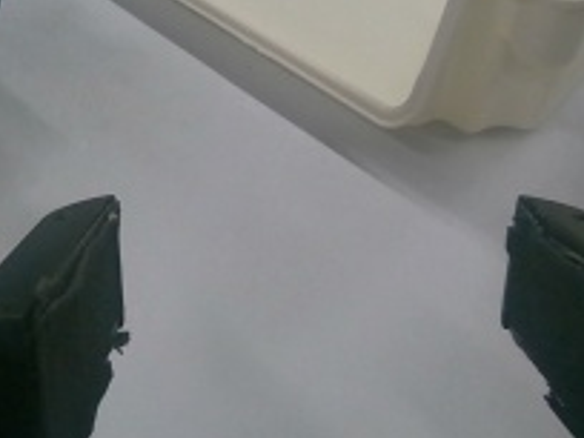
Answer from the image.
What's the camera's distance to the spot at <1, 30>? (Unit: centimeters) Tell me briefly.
Roughly 29.2cm.

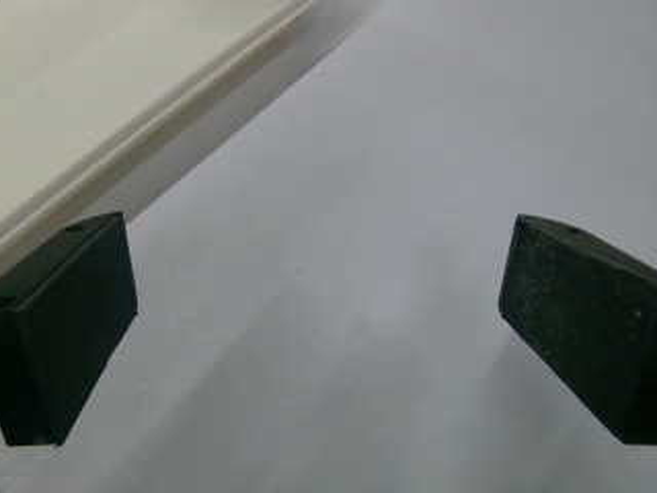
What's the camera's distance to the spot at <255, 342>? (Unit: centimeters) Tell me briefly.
Roughly 13.0cm.

